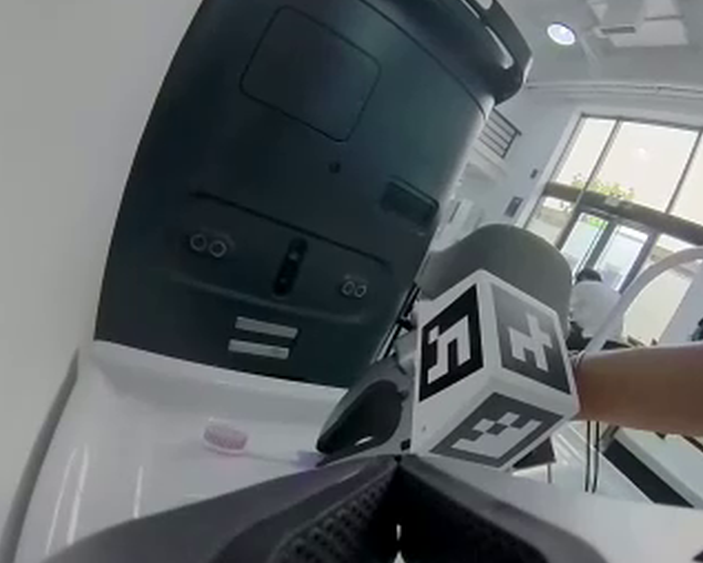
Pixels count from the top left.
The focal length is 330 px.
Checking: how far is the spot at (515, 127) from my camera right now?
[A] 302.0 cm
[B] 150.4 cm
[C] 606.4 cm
C
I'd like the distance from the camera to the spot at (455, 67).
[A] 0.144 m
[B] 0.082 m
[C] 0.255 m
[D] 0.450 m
D
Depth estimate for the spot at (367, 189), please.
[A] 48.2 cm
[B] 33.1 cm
A
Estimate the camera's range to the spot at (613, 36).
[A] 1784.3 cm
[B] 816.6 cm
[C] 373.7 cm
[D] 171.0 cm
C
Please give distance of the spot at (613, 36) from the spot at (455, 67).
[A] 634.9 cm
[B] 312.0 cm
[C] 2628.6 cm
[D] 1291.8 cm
A
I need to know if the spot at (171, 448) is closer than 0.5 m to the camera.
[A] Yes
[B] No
A
